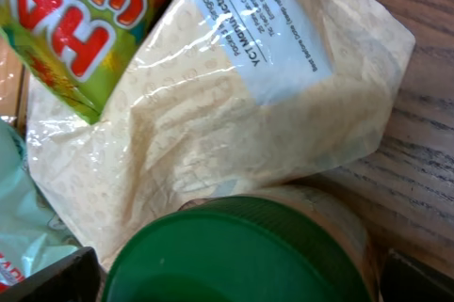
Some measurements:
how to center the jaws on the white bag located at <251, 103>? left or right, up or down, how much
Answer in a sentence.
=> Shift it 0.4 centimeters right and 4.1 centimeters up.
In the approach direction, what's the distance between the fingertips and the white bag located at <251, 103>? Tell me briefly.
=> Around 3.7 centimeters forward.
To get my fingers lined up with the teal wipes pack located at <18, 237>, which way and how far do I move sideways? Reply in plain English.
=> 11.2 centimeters left to line up with the teal wipes pack located at <18, 237>.
Operator question: how far should I jog the arm left/right and up/down to center on the round green lid located at <234, 262>? Answer in a sentence.
=> Slide 0.1 centimeters left and 2.5 centimeters up.
Please estimate how far the teal wipes pack located at <18, 237> lies ahead of the gripper tips along its pointing axis. Tell me briefly.
=> 5.0 centimeters more.
